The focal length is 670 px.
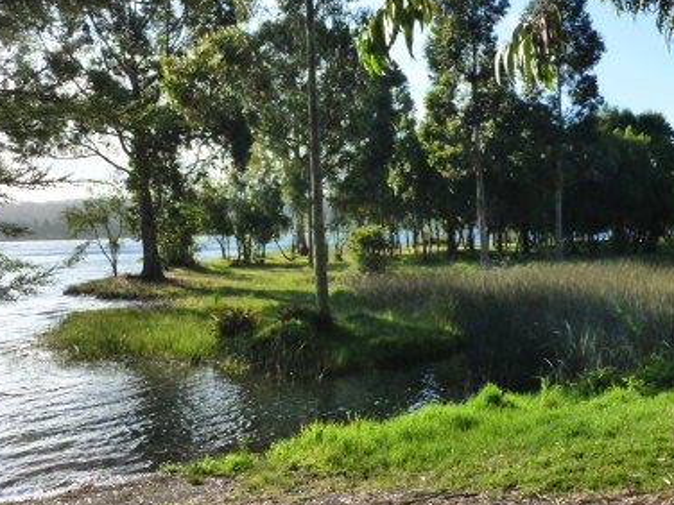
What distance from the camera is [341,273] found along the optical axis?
101 feet

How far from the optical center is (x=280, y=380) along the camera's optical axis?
577 inches

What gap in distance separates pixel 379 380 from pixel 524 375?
116 inches

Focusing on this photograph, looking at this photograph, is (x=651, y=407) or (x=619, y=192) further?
(x=619, y=192)

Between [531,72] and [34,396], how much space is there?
13.3 meters

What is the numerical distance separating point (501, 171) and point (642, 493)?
38.5 m

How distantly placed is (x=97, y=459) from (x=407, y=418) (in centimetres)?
460

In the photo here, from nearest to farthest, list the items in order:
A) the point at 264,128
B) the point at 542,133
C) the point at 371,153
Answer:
the point at 264,128 < the point at 542,133 < the point at 371,153

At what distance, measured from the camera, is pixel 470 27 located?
29.5 m

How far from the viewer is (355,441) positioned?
28.5ft

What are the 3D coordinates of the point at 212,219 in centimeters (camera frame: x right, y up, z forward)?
(-813, 218, 4350)

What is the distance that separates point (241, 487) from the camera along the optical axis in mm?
7694

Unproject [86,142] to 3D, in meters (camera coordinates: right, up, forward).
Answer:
(-2.15, 0.95, 5.71)

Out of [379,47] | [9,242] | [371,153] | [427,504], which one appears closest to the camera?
[379,47]

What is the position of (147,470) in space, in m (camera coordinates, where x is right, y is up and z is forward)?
(-2.64, -3.02, 9.36)

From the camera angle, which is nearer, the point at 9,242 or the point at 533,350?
the point at 9,242

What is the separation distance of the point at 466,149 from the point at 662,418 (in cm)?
2420

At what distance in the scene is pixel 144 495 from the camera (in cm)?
791

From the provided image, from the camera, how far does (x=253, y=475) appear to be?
8.19 m

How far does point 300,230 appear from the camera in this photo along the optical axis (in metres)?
55.9

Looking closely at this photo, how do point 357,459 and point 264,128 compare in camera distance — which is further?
point 264,128

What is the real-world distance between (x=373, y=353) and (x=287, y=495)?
8666mm

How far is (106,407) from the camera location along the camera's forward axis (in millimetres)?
12805
